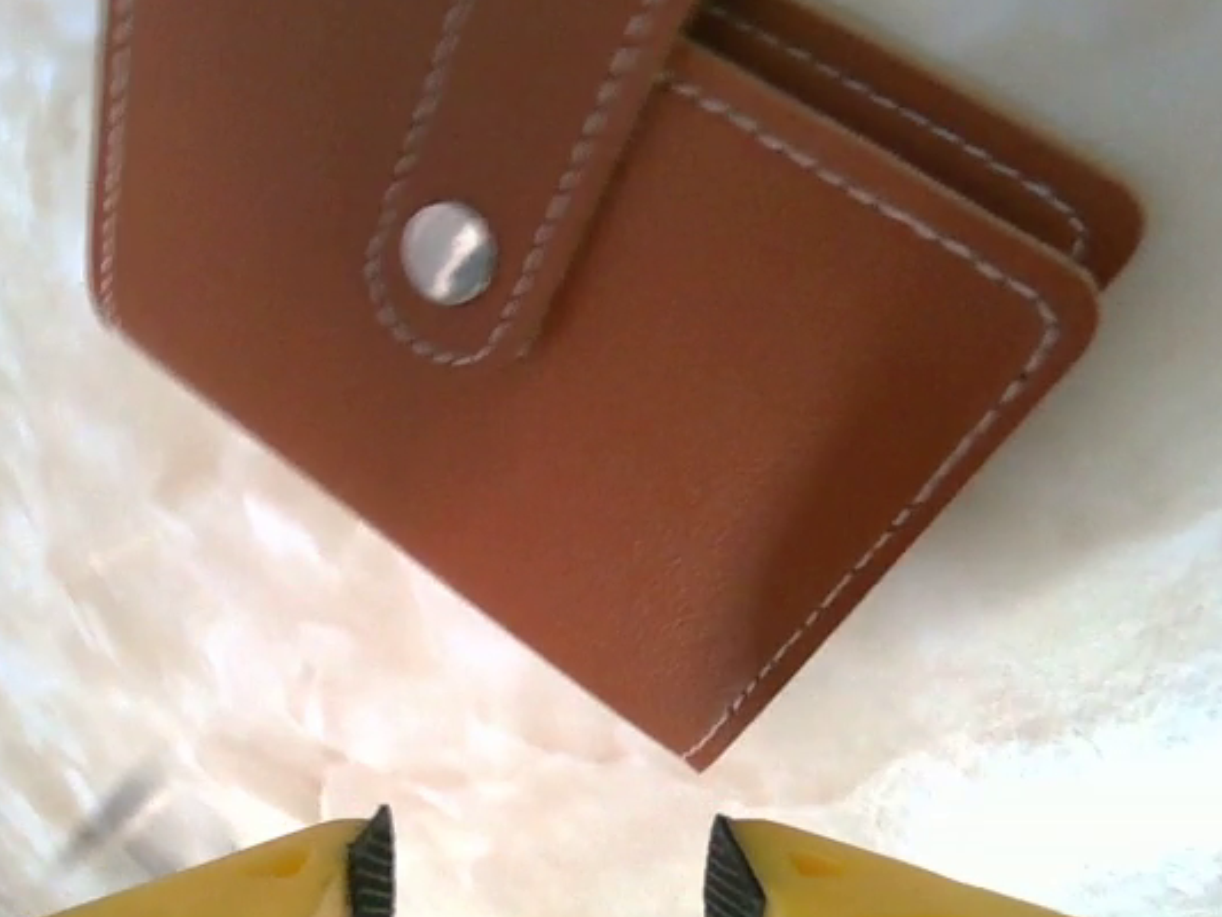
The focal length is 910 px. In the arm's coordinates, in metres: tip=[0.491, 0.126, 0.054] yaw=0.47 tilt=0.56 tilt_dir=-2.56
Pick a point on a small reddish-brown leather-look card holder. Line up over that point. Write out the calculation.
Small reddish-brown leather-look card holder: pixel (638, 287)
Where the gripper would land: (652, 723)
Gap right in the image ≈ -0.005 m
Gap up in the image ≈ 0.054 m
Image right, in the arm's axes = (cos(yaw), sin(yaw)) = (cos(0.47), sin(0.47)) = (0.892, 0.453)
Image up, in the arm's axes = (-sin(yaw), cos(yaw)) = (-0.453, 0.892)
Move = gap right × image right + gap up × image up = -0.005 × (0.892, 0.453) + 0.054 × (-0.453, 0.892) = (-0.029, 0.046) m
New position = tip + move = (0.491, 0.126) + (-0.029, 0.046) = (0.462, 0.172) m
Distance to move = √((-0.029)² + 0.046²) = 0.054 m
Lined up already (within 0.02 m)? 0.054 ≥ 0.02, so no
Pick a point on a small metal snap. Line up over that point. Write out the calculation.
Small metal snap: pixel (448, 248)
Where the gripper would land: (652, 723)
Gap right in the image ≈ -0.024 m
Gap up in the image ≈ 0.056 m
Image right, in the arm's axes = (cos(yaw), sin(yaw)) = (cos(0.47), sin(0.47)) = (0.892, 0.453)
Image up, in the arm's axes = (-sin(yaw), cos(yaw)) = (-0.453, 0.892)
Move = gap right × image right + gap up × image up = -0.024 × (0.892, 0.453) + 0.056 × (-0.453, 0.892) = (-0.047, 0.039) m
New position = tip + move = (0.491, 0.126) + (-0.047, 0.039) = (0.444, 0.165) m
Distance to move = √((-0.047)² + 0.039²) = 0.061 m
Lined up already (within 0.02 m)? 0.061 ≥ 0.02, so no
